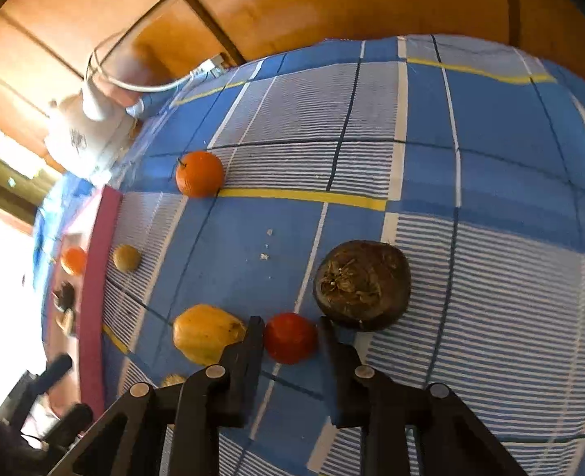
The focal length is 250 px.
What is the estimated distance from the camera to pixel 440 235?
0.117 metres

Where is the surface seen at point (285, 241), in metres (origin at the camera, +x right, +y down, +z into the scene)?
(-0.004, 0.002, 0.154)

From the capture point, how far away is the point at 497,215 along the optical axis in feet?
0.346

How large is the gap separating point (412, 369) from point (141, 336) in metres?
0.199

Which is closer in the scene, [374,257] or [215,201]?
[374,257]

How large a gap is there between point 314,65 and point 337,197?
6.61 inches

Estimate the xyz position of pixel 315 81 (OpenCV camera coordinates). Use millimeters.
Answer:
(22, -149, 206)

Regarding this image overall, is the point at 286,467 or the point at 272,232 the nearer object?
the point at 286,467

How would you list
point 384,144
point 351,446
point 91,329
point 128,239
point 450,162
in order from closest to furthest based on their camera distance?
point 351,446, point 450,162, point 384,144, point 91,329, point 128,239

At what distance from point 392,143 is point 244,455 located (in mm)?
216

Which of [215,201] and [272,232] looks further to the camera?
[215,201]

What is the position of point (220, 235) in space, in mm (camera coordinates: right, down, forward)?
(-52, -2, 177)

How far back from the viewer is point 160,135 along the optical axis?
11.56 inches

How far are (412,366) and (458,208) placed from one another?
0.086 metres

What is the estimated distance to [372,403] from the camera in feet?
0.198

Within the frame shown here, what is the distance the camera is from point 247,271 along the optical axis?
0.156m

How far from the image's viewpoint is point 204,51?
303mm

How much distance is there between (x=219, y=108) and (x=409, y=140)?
213mm

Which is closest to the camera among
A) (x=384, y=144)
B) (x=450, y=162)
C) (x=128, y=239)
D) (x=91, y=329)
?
(x=450, y=162)

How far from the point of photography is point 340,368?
0.079 metres

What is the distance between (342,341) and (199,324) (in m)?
0.076

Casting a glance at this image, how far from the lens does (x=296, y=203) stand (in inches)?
6.33

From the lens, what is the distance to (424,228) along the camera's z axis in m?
0.121
